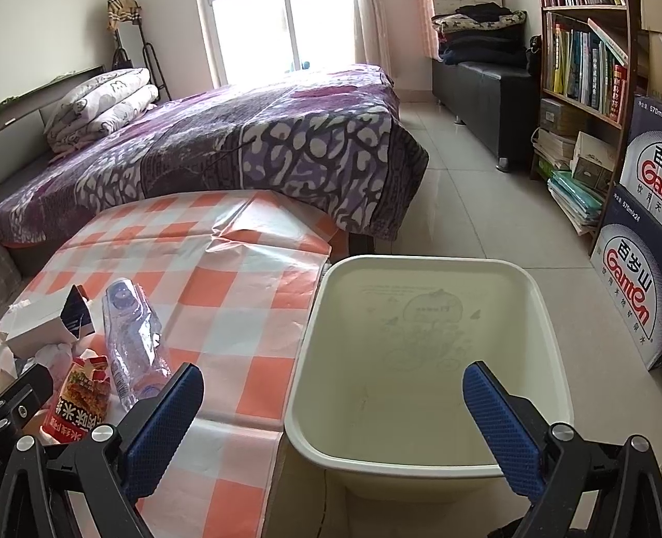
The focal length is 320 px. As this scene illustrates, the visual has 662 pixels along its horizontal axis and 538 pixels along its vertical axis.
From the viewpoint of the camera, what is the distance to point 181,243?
0.41 meters

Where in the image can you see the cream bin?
[439,466]

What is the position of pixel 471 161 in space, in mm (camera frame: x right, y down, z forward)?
(574, -445, 1173)

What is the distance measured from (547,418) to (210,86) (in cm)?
295.7

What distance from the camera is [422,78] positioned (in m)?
2.07

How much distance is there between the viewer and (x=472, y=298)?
1.112 ft

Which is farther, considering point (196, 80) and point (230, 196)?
point (196, 80)

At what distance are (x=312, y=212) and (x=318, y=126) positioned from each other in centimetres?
16.1

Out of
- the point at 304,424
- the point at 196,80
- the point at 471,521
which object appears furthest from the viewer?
the point at 196,80

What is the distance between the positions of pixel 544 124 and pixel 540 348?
0.98m

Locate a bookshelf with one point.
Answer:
[589,54]

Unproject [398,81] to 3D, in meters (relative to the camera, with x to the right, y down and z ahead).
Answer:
(0.508, -1.439, 2.104)

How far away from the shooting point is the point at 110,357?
0.733 ft

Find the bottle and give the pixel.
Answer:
[133, 339]

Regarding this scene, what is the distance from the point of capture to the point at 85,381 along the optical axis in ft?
0.64

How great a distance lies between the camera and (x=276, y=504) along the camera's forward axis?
0.559 feet

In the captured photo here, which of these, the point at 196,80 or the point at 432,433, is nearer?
the point at 432,433

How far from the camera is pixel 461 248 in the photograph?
2.455 ft

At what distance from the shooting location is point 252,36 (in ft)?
6.81

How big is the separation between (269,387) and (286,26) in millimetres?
2703
